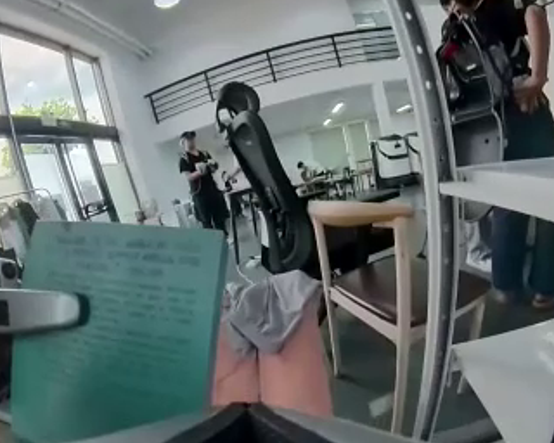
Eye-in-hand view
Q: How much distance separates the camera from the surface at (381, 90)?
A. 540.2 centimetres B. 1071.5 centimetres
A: A
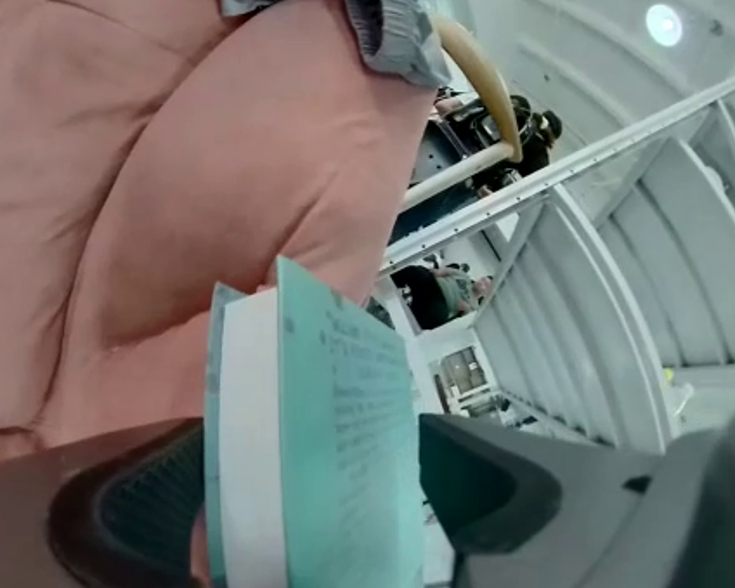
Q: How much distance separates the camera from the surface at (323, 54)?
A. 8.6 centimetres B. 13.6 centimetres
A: B
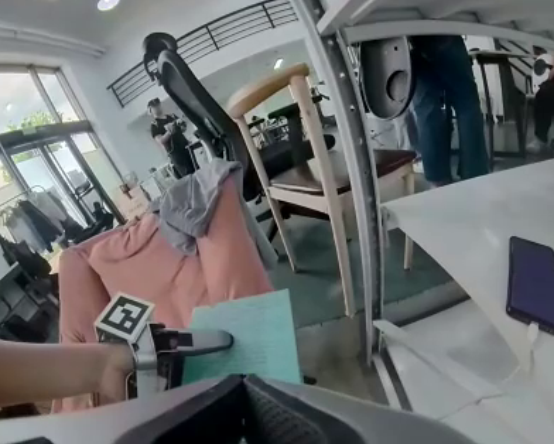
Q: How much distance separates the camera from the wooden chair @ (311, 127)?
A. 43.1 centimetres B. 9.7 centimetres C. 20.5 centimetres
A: A
